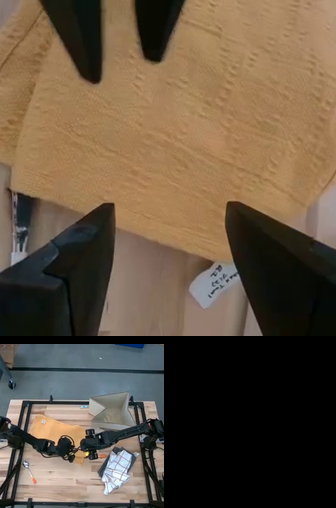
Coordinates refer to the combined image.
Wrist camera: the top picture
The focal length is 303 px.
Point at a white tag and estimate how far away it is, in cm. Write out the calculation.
Pixel: (214, 281)
Endpoints: (204, 270), (222, 292)
Apparent span = sqrt((222 - 204)**2 + (292 - 270)**2) = 28 px
Physical span ~ 2.4 cm
Distance from the camera = focal length * physical span / apparent span = 303 * 2.4 / 28 = 26.0 cm
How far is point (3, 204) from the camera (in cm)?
19.9
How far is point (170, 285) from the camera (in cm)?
23.6
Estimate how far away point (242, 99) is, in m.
0.211
